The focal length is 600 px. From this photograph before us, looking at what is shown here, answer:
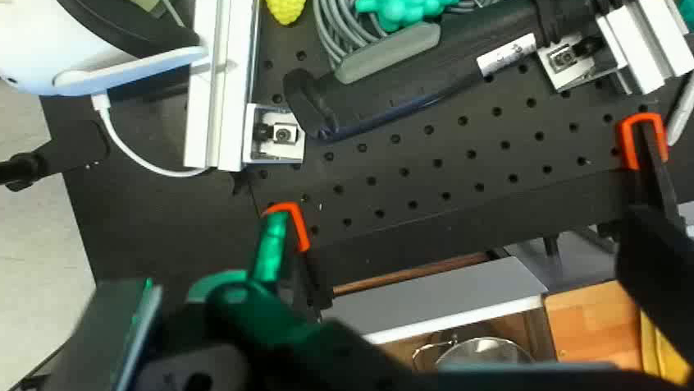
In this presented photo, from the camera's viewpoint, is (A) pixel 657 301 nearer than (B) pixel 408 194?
Yes

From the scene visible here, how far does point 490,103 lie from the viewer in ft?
1.530

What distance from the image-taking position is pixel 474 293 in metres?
0.709

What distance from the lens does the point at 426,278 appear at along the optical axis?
0.811 meters

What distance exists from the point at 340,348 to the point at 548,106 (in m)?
0.410

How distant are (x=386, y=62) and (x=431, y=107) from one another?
0.223 feet

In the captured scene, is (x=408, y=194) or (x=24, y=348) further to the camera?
(x=24, y=348)

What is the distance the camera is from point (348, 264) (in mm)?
492

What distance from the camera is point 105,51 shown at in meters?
0.421

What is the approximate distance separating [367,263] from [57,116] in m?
0.300

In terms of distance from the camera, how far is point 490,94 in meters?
0.466

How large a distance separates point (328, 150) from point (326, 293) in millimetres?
117

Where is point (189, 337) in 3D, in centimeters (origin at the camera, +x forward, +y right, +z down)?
(11.3, -2.9, 2.6)

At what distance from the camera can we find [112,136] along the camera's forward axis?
49.1 cm

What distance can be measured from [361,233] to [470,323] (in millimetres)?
241

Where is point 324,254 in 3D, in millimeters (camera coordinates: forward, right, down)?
(492, -18, 48)

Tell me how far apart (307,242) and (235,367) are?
0.374 metres

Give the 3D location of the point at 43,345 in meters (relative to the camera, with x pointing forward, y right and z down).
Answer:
(1.450, -0.713, 0.352)

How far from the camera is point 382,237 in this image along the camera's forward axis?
0.487 metres

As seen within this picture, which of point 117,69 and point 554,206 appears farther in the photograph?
point 554,206

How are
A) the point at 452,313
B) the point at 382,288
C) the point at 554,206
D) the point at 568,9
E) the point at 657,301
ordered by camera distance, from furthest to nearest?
1. the point at 382,288
2. the point at 452,313
3. the point at 554,206
4. the point at 568,9
5. the point at 657,301

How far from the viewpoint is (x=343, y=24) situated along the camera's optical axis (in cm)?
45.4

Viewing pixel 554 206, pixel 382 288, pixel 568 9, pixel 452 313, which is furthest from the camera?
pixel 382 288
